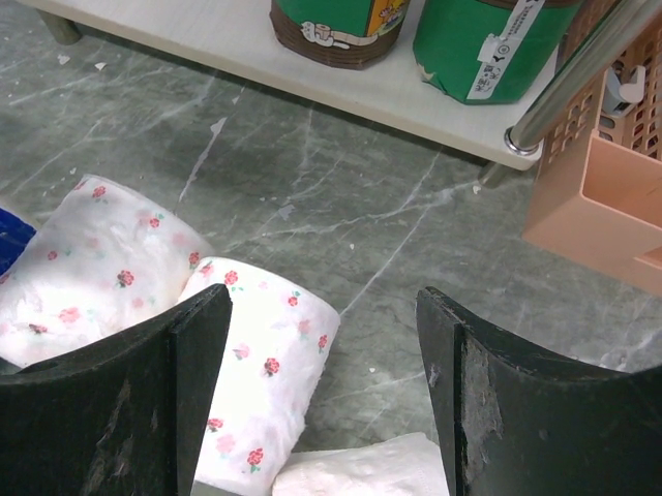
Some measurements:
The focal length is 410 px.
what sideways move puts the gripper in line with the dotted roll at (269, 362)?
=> Left by 1.4 in
